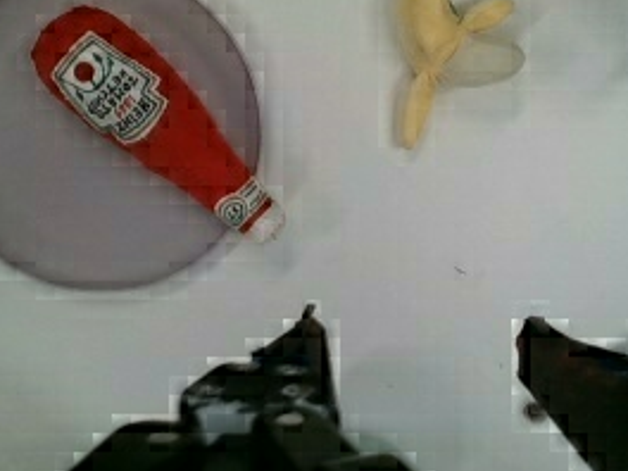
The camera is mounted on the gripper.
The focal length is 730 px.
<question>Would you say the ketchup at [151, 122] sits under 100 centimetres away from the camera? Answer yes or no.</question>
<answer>yes</answer>
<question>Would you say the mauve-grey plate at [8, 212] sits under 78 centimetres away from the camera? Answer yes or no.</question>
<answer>yes</answer>
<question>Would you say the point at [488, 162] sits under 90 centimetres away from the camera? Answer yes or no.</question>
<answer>yes</answer>
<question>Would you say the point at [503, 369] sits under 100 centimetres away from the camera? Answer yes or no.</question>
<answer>yes</answer>
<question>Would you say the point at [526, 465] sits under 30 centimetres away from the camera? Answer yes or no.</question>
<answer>no</answer>
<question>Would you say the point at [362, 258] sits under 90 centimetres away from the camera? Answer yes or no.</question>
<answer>yes</answer>
